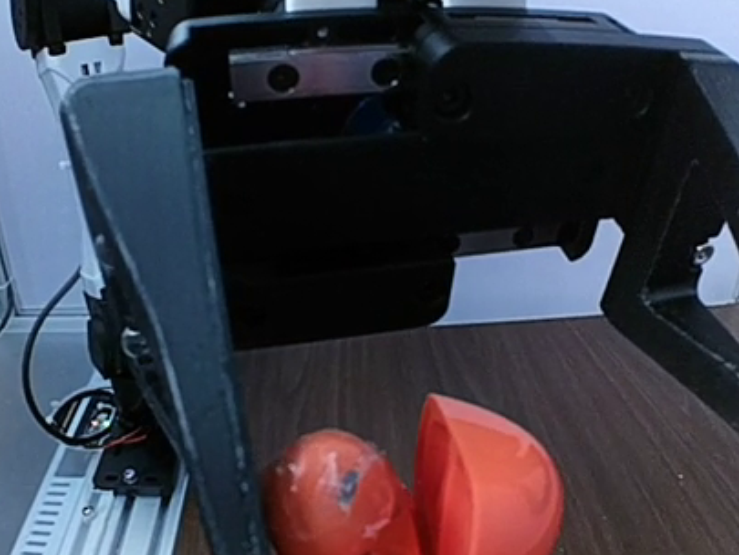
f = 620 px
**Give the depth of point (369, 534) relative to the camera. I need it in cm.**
It's about 7.0 cm away.

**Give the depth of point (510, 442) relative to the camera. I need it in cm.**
It's about 8.2 cm away.

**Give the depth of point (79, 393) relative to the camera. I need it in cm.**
It's about 56.6 cm away.

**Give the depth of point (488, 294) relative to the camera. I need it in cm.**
It's about 72.3 cm away.

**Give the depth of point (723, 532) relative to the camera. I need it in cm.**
It's about 40.6 cm away.

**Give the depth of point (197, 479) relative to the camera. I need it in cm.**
It's about 6.1 cm away.

